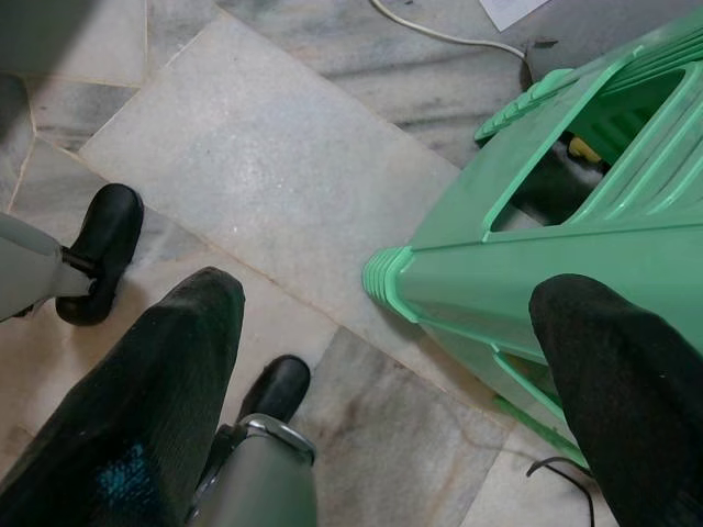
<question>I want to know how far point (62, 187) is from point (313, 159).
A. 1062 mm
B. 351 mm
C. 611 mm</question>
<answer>B.</answer>
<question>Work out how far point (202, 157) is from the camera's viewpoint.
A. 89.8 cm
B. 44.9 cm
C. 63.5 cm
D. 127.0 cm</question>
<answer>C.</answer>
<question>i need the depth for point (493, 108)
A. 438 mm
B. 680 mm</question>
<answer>B.</answer>
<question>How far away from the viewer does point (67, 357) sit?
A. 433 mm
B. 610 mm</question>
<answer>B.</answer>
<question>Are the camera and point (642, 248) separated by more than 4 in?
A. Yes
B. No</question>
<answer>A.</answer>
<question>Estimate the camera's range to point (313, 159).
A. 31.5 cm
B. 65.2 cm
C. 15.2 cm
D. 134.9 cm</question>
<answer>B.</answer>
